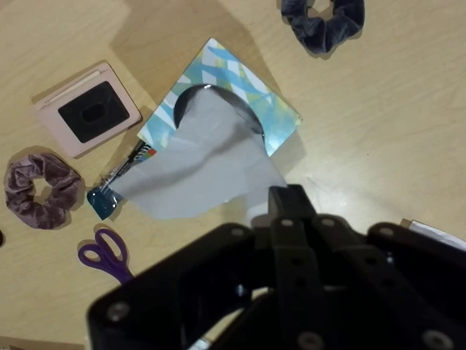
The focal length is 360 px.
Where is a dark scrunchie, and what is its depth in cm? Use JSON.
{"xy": [42, 215], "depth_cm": 48.7}
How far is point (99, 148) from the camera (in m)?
0.47
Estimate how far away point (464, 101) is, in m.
0.45
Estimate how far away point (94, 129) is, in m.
0.45
